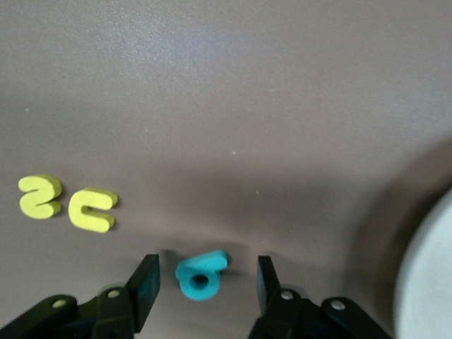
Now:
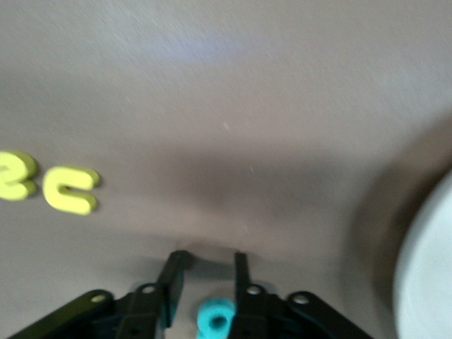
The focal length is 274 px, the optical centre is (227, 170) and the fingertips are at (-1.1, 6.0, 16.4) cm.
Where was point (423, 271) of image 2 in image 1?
[423, 287]
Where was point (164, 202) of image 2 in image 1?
[176, 221]
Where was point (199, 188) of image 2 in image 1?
[209, 209]
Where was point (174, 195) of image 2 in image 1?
[185, 215]
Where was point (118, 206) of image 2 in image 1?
[134, 224]
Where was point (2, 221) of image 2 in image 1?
[29, 237]
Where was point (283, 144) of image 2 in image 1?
[286, 169]
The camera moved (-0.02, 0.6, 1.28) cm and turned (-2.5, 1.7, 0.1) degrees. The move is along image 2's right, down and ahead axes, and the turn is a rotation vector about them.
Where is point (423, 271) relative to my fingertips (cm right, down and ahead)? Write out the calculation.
In image 1: (423, 287)
Lens distortion: small
With the camera's turn undone = (423, 287) rotated by (2.5, -1.7, -0.1) degrees = (408, 271)
Disparity in x = 408 − 423 = -15 px
Pixels from centre = 408 − 227 = 181 px
Depth = (focal length × move right − pixels from centre × move ahead) / disparity = (274 × (-0.02) − 181 × 1.28) / (-15) = (-5.48 − 231.68) / (-15) = -237.16 / (-15) = 15.8 cm
Right of the camera = (x − centre x) × depth / focal length = (423 − 227) × 15.8 / 274 = 11.3 cm
Down from the camera = (y − centre y) × depth / focal length = (271 − 170) × 15.8 / 274 = 5.8 cm
Offset = (right, down, depth) − fingertips = (11.3, 5.8, 15.8) − (-1.1, 6.0, 16.4) = (12.4, -0.2, -0.6) cm
Between the fingers? no
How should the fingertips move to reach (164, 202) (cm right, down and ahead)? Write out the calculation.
In image 1: (176, 221)
Lens distortion: small
With the camera's turn undone = (176, 221) rotated by (2.5, -1.7, -0.1) degrees = (168, 209)
Disparity in y = 209 − 202 = 7 px, too small to triangulate
Depth ≈ 15.0 cm
Right of the camera = (x − centre x) × depth / focal length = (164 − 227) × 15.0 / 274 = -3.4 cm
Down from the camera = (y − centre y) × depth / focal length = (202 − 170) × 15.0 / 274 = 1.8 cm
Offset = (right, down, depth) − fingertips = (-3.4, 1.8, 15.0) − (-1.1, 6.0, 16.4) = (-2.3, -4.2, -1.4) cm
Between the fingers? no
